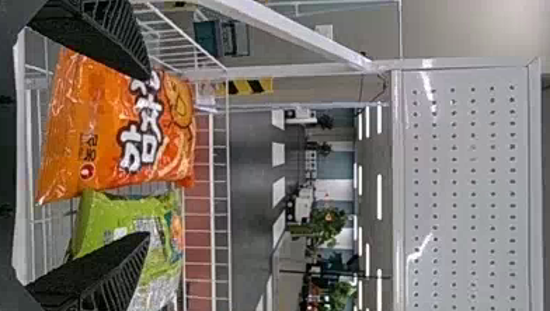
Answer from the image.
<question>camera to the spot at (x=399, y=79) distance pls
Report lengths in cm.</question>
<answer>43.6 cm.</answer>
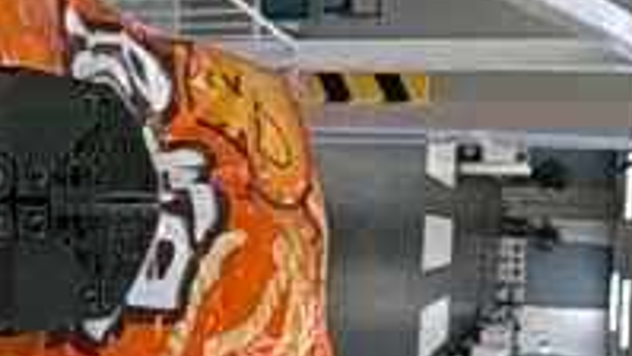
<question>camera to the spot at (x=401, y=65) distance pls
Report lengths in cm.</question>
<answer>41.2 cm.</answer>
